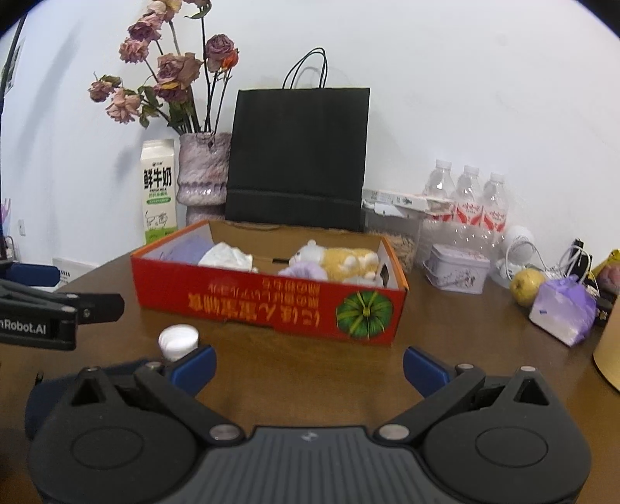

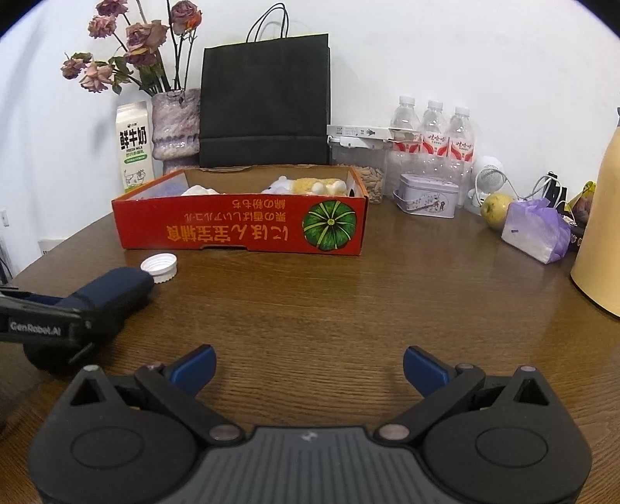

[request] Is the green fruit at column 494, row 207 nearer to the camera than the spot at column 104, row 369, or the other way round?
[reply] the spot at column 104, row 369
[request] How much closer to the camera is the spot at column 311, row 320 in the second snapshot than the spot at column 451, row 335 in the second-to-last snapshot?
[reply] 10.1cm
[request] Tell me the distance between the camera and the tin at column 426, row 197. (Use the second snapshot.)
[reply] 46.7cm
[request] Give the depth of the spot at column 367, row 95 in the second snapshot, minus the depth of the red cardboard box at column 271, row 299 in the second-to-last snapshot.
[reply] 21.1cm
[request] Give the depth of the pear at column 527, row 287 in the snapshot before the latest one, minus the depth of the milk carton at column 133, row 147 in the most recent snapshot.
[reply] -7.6cm
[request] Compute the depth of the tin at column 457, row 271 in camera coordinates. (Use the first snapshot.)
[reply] 44.9cm
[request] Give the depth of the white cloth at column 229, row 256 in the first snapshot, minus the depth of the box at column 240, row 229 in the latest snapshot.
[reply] 8.0cm
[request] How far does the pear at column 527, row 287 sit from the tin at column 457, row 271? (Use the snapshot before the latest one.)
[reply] 13.4cm
